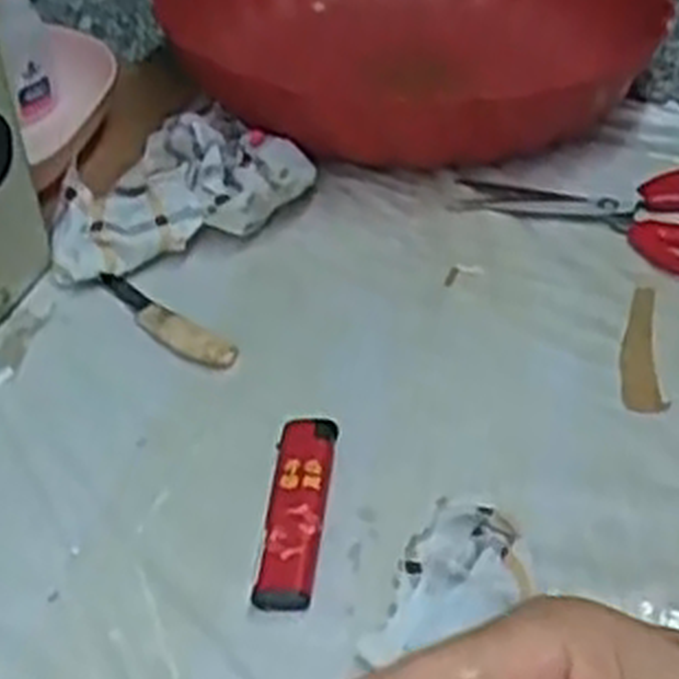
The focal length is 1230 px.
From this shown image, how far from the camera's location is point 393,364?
466 millimetres

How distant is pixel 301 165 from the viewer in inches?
21.42

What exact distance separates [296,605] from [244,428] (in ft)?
0.274

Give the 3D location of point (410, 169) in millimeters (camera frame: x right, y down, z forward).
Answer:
(33, -77, 571)

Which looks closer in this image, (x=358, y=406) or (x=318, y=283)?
(x=358, y=406)

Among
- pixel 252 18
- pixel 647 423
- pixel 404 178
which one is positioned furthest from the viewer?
pixel 252 18

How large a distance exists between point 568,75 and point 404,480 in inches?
12.03

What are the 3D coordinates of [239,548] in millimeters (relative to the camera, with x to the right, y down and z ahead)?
(-32, 68, 401)

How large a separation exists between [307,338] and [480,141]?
5.45 inches

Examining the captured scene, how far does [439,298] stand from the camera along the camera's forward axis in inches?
19.73

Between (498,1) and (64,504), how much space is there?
1.328 ft

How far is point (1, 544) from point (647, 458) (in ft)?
0.721

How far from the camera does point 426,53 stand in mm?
706

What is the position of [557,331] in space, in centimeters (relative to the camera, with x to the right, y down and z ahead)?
(8.6, -0.3, 48.0)

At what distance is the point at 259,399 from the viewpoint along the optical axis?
456mm

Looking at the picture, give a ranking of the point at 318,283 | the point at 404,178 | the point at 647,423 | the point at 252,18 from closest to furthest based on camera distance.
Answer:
the point at 647,423, the point at 318,283, the point at 404,178, the point at 252,18

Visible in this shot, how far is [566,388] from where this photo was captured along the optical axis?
451mm

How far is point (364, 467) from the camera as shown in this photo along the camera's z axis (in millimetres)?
422

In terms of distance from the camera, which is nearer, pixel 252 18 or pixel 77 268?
pixel 77 268

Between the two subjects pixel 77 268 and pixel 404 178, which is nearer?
pixel 77 268

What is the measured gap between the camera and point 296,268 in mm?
523

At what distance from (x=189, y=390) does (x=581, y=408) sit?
0.475ft

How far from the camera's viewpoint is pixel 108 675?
37.0cm
